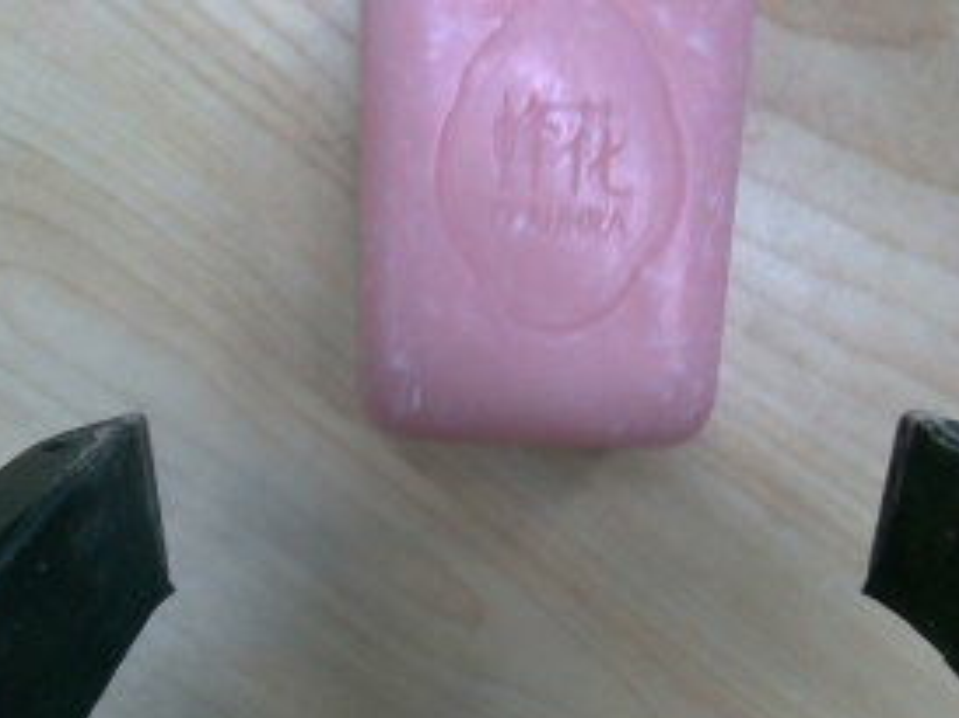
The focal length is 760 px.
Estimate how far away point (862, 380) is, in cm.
13.6
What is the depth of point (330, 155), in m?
0.122
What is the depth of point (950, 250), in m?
0.133
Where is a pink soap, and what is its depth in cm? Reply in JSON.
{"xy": [554, 106], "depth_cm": 9.5}
